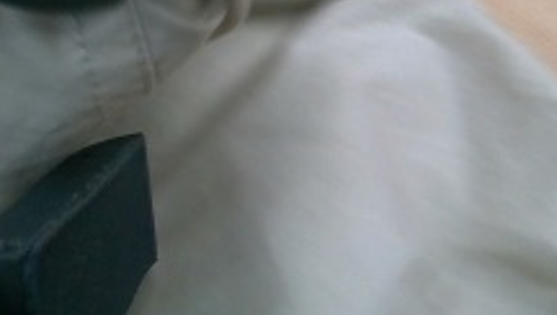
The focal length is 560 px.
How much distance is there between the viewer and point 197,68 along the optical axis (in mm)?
156

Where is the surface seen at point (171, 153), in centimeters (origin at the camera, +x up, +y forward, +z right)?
(0.1, 14.3, -2.6)

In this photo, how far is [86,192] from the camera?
0.08 metres

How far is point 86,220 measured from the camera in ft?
0.24

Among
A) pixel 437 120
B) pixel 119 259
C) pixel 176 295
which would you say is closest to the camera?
pixel 119 259

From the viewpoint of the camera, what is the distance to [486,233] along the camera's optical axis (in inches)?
4.95

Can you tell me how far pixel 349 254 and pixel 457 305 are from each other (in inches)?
1.02

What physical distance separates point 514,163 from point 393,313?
52mm

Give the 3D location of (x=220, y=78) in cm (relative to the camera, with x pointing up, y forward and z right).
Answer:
(2.2, 15.8, -1.6)

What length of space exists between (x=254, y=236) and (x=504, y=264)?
0.06m

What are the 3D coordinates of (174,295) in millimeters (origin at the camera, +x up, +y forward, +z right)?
(-29, 122, -22)

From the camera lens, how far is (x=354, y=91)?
0.16 metres

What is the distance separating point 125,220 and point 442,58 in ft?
0.36

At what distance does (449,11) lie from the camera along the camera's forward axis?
0.545 ft

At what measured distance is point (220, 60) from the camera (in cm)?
16.2

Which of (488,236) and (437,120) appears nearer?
(488,236)

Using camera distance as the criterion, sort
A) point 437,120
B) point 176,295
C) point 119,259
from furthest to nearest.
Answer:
point 437,120 → point 176,295 → point 119,259

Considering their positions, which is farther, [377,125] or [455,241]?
[377,125]

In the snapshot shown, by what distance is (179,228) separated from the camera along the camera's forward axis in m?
0.13

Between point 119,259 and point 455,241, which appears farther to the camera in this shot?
point 455,241

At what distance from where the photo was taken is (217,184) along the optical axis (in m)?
0.14

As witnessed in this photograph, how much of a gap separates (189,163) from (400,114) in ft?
0.19
